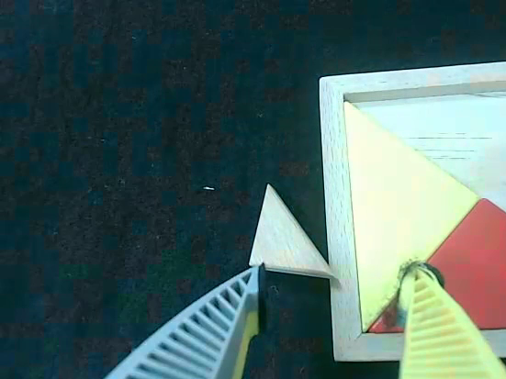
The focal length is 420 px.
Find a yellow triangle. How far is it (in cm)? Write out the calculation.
Position in the image: (409, 204)
Endpoints: (352, 217), (472, 207)
Size in pixels = sqrt((472 - 352)**2 + (217 - 207)**2) = 120 px
Physical size ~ 4.5 cm
Distance = focal length * physical size / size in pixels = 420 * 4.5 / 120 = 15.8 cm
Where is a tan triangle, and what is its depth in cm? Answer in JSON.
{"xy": [282, 245], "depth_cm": 15.7}
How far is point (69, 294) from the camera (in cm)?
16.8
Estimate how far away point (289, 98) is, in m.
0.189
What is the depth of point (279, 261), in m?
0.154
